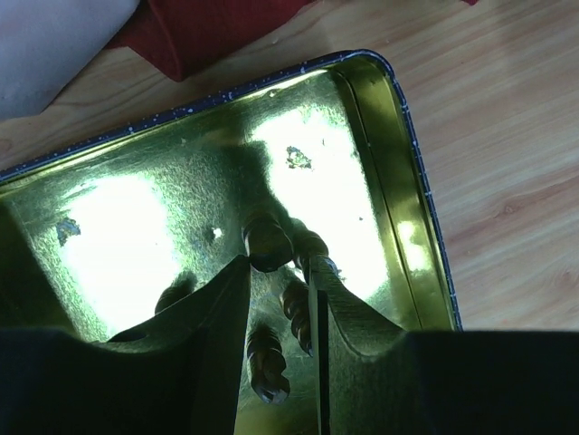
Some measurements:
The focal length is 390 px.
Query: what is distance of the spot at pixel (147, 220) to the camera
Result: 16.7 cm
Query: ok so the spot at pixel (486, 268) and the spot at pixel (316, 85), which one is further away from the camera in this shot
Result: the spot at pixel (486, 268)
Query: how far is the spot at pixel (486, 268) from the spot at pixel (532, 295) in real life
Result: 3.5 cm
Query: Which one is more distant from the lens: the spot at pixel (532, 295) or the spot at pixel (301, 120)?
Result: the spot at pixel (532, 295)
